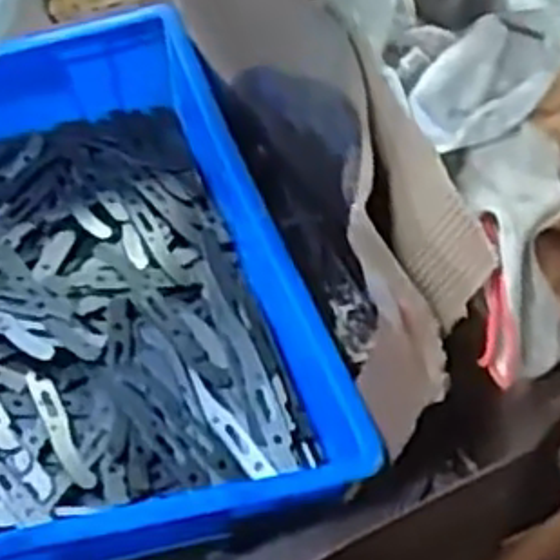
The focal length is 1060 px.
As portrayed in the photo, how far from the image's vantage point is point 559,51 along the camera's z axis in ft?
1.94

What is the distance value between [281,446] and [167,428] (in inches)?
3.09

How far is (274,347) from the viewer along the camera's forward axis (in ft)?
2.48

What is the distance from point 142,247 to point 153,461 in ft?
0.57

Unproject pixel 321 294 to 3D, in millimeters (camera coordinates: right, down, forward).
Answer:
(31, 10, 804)

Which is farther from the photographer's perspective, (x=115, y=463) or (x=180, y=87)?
(x=180, y=87)

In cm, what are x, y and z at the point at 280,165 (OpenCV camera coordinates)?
(0.0, -8.6, 79.7)

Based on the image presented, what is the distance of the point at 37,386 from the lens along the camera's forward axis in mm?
755

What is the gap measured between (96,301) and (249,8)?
0.25 m

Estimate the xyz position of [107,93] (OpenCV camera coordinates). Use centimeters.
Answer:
(-14.5, -15.7, 87.8)

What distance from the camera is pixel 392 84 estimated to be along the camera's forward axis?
575mm

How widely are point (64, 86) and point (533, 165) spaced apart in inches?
16.78

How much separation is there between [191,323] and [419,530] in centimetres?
26.7

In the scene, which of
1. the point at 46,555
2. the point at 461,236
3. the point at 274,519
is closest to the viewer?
the point at 461,236

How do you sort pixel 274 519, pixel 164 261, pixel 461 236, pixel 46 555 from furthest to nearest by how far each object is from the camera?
pixel 164 261 > pixel 274 519 > pixel 46 555 > pixel 461 236

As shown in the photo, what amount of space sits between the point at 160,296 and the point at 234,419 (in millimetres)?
109

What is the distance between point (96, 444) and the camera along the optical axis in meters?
0.73

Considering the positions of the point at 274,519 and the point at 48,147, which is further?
the point at 48,147

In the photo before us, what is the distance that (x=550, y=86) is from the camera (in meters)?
0.59

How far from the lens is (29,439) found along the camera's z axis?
73.4 cm

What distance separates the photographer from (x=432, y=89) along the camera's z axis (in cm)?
57.5

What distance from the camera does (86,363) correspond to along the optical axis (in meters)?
0.76

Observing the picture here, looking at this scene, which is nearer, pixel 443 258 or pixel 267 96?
pixel 443 258
